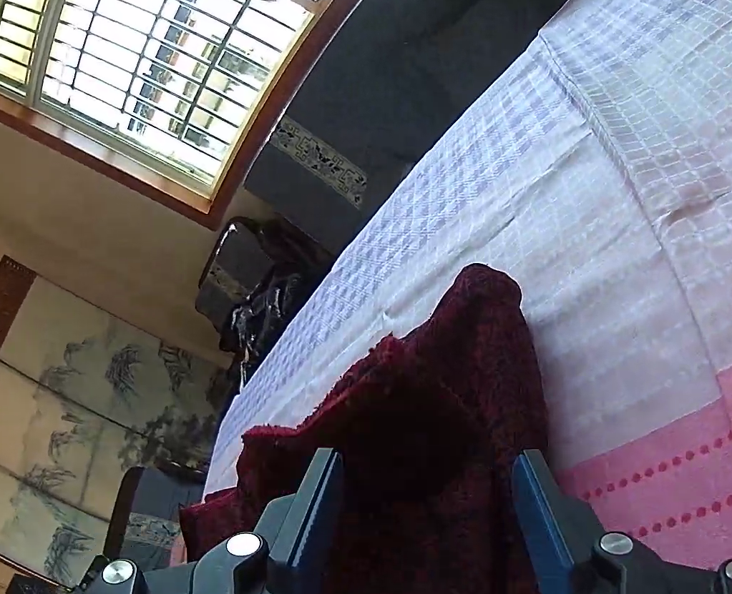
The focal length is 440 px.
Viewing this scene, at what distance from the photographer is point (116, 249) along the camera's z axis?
6.052 ft

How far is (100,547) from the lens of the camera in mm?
1487

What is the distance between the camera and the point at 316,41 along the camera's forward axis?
121.4 centimetres

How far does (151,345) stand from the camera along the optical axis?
2029 millimetres

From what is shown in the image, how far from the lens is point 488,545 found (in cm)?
13.2

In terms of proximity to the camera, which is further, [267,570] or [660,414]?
[660,414]

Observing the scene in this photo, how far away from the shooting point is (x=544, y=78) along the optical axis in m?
0.331

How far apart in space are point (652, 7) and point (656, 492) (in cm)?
33.7

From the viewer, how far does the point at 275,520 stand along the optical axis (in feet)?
0.276

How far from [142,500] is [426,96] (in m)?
1.725

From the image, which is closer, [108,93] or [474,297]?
[474,297]

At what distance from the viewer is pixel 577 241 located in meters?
0.207

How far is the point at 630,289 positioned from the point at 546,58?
0.966ft

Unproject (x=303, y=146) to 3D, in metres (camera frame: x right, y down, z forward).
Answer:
(-0.203, -0.473, 1.326)

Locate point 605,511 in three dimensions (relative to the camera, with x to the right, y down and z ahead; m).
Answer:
(0.082, 0.074, 0.123)

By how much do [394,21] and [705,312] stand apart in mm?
1145

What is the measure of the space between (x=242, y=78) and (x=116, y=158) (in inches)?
25.21

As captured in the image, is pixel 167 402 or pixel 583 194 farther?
pixel 167 402

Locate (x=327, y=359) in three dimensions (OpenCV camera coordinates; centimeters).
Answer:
(-4.1, 6.5, 46.5)

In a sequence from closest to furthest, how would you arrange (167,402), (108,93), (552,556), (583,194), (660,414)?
(552,556) → (660,414) → (583,194) → (108,93) → (167,402)

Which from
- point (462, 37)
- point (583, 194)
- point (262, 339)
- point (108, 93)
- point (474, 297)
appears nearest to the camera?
point (474, 297)

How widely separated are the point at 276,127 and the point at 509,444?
1348mm

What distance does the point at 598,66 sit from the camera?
0.259 metres
